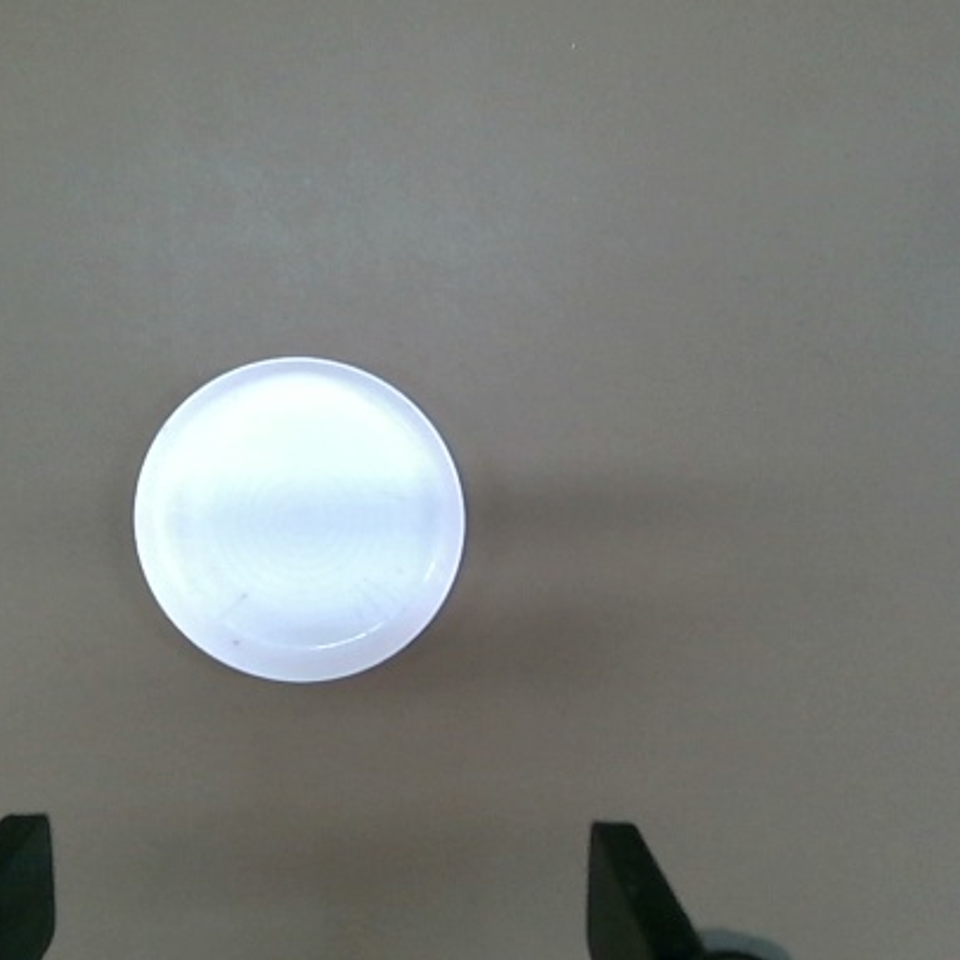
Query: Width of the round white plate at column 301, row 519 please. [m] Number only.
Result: 0.184
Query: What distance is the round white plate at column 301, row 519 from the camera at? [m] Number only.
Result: 0.522
